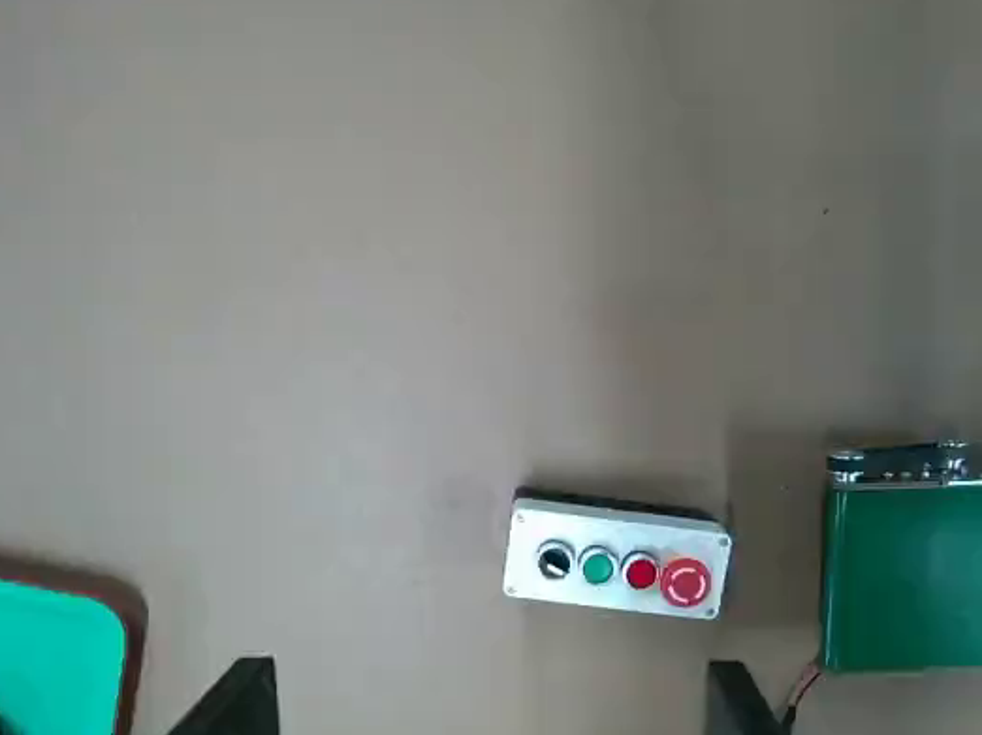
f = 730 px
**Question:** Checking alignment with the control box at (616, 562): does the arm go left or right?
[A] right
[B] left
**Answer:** [A]

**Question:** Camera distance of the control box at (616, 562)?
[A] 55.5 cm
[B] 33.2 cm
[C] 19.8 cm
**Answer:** [A]

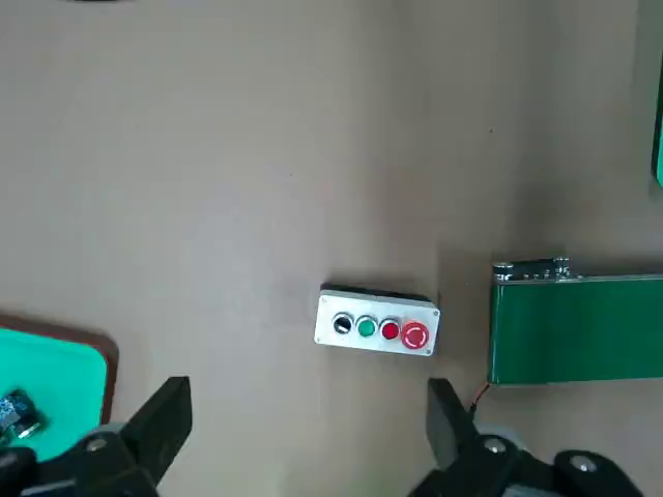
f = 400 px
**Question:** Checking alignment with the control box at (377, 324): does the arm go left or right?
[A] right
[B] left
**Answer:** [A]

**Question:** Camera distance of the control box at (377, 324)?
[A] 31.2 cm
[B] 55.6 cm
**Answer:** [B]

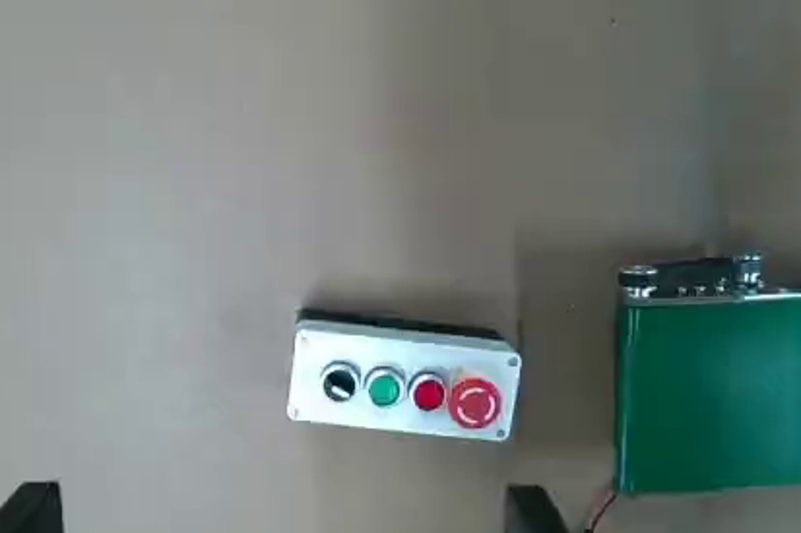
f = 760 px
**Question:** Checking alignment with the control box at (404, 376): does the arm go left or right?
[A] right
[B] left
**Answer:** [A]

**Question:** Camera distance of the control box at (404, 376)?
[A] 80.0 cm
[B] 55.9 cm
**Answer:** [B]

